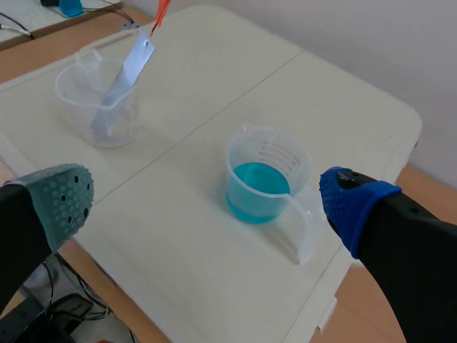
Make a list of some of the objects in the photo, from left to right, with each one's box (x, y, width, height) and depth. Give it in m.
1. blue plastic object: [9, 164, 85, 88], 0.092 m
2. clear plastic measuring cup: [55, 50, 84, 98], 0.322 m
3. clear plastic measuring cup: [226, 126, 97, 138], 0.364 m
4. blue plastic object: [226, 162, 64, 62], 0.306 m
5. blue plastic object: [320, 167, 81, 92], 0.093 m

